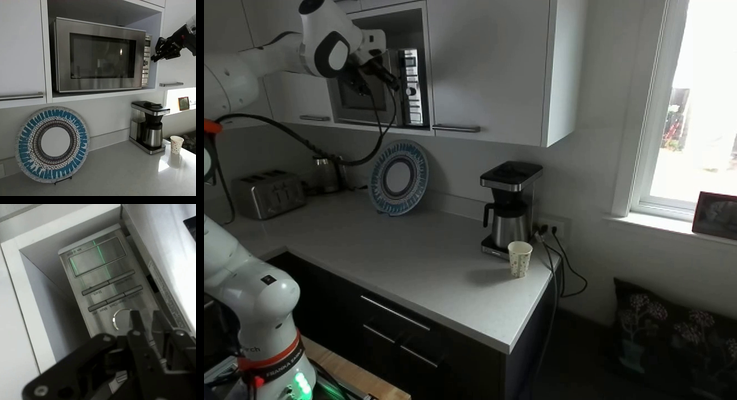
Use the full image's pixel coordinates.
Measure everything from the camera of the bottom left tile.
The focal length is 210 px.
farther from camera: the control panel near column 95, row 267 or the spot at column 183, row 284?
the control panel near column 95, row 267
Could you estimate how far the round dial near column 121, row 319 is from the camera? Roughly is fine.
~22 centimeters
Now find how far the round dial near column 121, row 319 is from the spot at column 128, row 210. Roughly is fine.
~12 centimeters
